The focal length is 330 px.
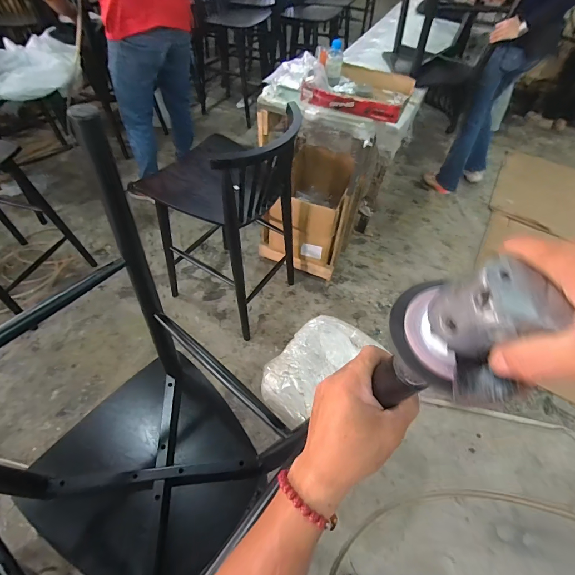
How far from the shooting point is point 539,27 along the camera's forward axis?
1.474 m

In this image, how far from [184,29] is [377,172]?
1.079 m

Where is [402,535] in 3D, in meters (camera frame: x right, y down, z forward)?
(0.378, 0.817, 1.091)

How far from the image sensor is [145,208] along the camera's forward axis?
1949 millimetres

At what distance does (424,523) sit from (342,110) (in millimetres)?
1397

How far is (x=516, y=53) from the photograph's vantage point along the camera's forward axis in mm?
1560

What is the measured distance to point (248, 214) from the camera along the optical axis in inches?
42.76

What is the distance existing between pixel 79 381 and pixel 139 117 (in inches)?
49.58

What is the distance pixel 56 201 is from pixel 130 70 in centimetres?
113.1

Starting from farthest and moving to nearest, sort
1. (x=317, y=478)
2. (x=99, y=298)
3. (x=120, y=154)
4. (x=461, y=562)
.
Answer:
1. (x=120, y=154)
2. (x=99, y=298)
3. (x=461, y=562)
4. (x=317, y=478)

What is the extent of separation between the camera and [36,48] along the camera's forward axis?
1.692 meters

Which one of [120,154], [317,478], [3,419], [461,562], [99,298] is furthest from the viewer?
[120,154]

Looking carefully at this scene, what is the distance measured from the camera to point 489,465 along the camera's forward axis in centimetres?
125.7

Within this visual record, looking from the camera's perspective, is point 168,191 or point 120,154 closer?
point 168,191

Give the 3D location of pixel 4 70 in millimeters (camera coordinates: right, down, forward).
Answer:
(-1305, -1003, 1530)

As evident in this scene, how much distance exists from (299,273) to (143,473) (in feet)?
4.122

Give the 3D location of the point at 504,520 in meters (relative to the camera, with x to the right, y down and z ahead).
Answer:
(0.728, 0.781, 1.112)

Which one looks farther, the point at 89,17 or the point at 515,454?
the point at 89,17

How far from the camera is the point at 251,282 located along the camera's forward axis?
1.833m

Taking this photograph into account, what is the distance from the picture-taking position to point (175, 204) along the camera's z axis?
1.166 m

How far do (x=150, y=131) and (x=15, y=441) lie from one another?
59.65 inches

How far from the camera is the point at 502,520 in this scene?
111.3 cm

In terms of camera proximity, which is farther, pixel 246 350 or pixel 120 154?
pixel 120 154
